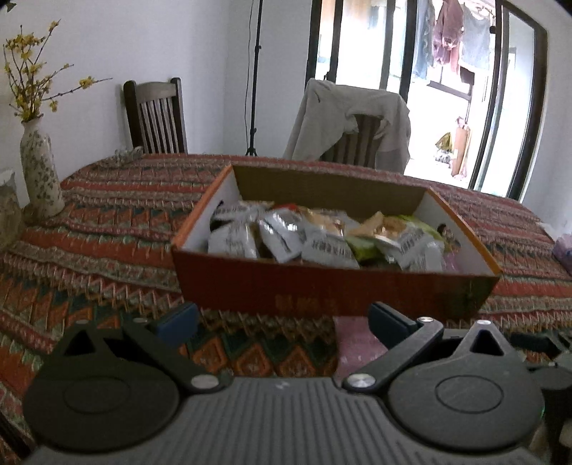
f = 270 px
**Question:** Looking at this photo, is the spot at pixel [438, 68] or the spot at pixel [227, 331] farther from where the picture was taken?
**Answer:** It's the spot at pixel [438, 68].

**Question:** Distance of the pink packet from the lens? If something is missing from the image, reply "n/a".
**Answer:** Around 8.2 in.

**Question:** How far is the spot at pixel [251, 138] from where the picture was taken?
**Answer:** 67.7 in or so.

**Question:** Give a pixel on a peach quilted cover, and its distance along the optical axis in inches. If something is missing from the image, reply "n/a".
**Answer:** n/a

